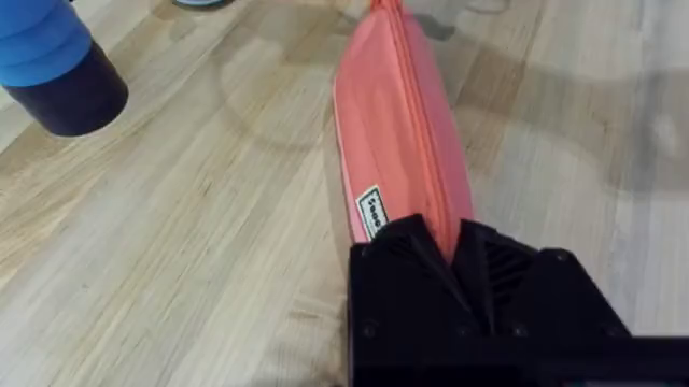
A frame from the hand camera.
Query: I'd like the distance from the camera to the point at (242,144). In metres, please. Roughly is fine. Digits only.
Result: 0.32
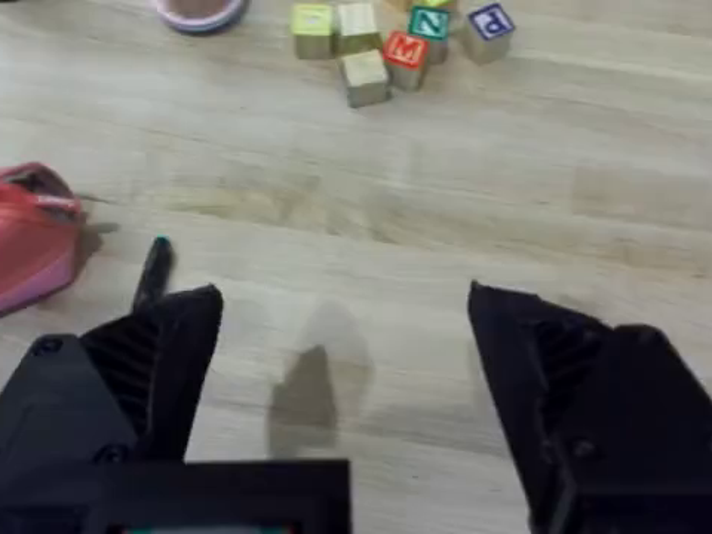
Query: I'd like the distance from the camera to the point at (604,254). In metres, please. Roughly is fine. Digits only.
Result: 0.41
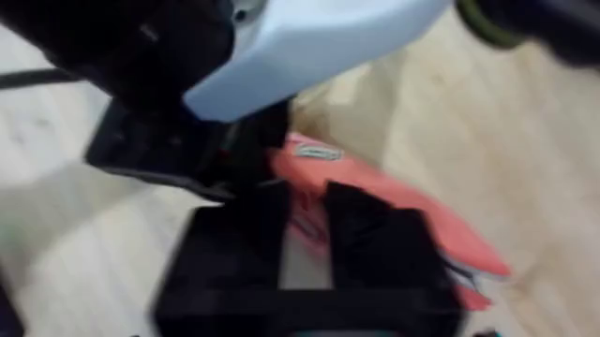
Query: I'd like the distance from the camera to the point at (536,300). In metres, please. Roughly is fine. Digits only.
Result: 0.32
